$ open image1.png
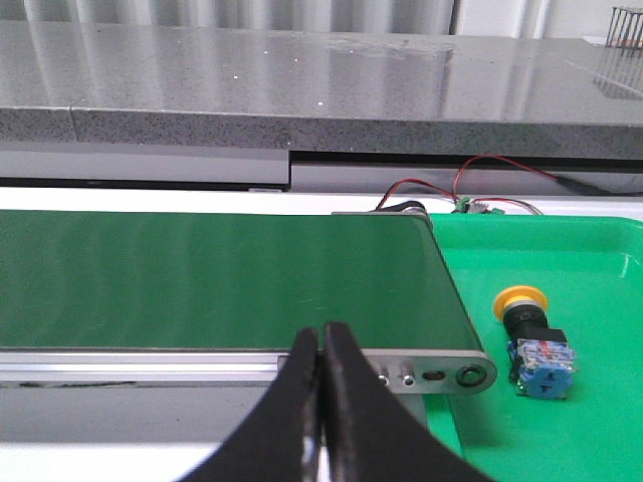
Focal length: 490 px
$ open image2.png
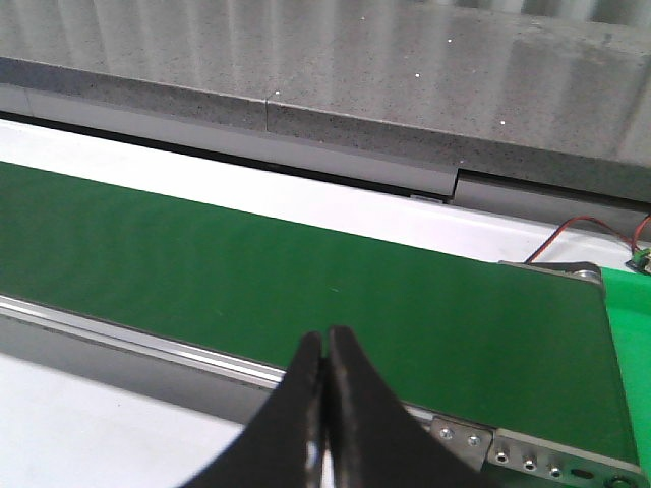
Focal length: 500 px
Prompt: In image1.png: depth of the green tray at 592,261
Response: Depth: 467 millimeters.

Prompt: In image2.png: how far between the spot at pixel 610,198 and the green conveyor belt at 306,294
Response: ~376 millimeters

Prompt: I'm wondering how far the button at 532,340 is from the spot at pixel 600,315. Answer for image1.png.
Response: Roughly 112 millimeters in a straight line.

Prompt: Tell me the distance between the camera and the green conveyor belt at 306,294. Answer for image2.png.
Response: Around 362 millimeters.

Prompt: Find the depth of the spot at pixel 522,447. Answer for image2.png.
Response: I'd estimate 278 millimeters.

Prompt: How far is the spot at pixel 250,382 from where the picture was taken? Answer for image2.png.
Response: Roughly 321 millimeters.

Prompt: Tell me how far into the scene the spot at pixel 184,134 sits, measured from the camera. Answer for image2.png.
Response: Roughly 643 millimeters from the viewpoint.

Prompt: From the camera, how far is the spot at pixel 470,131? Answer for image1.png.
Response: Estimated at 539 millimeters.

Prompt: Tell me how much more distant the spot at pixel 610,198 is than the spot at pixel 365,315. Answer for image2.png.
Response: Looks like 192 millimeters.

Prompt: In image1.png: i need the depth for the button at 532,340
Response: I'd estimate 324 millimeters.

